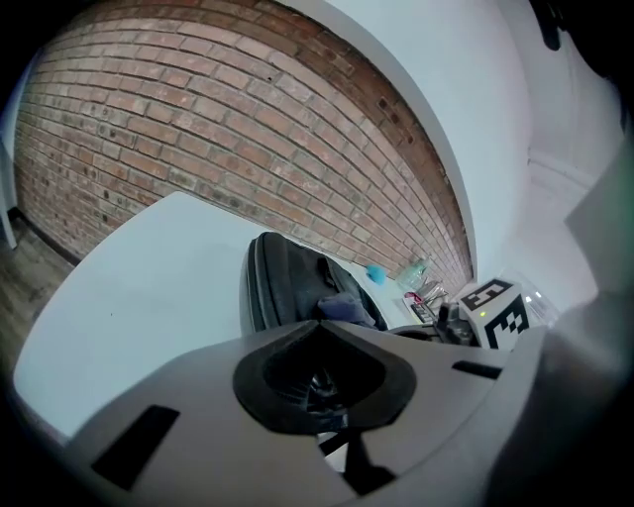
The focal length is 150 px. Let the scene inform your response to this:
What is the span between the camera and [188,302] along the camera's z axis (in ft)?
0.66

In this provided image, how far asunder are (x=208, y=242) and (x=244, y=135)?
1.098 feet

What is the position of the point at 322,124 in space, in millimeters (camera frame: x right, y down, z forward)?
(20, -410, 397)

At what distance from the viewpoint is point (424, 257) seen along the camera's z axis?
0.90m

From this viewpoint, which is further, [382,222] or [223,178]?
[382,222]

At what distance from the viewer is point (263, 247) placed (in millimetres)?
206

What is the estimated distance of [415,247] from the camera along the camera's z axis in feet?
2.89

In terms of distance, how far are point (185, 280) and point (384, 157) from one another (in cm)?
72.7

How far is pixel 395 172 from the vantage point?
1.826 ft

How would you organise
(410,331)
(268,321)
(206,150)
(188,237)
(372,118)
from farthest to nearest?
1. (372,118)
2. (206,150)
3. (188,237)
4. (410,331)
5. (268,321)

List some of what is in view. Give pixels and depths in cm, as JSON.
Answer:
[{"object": "cloth", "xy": [347, 308], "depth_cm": 17.5}]

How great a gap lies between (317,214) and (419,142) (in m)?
0.57

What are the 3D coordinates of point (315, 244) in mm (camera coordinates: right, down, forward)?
(-4, -30, 655)

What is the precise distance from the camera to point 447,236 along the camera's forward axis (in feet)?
3.08

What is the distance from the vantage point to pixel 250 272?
18.3 centimetres

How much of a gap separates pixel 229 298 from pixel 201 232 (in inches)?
8.00

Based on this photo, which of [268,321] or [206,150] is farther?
[206,150]

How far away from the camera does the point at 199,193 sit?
1.349 ft
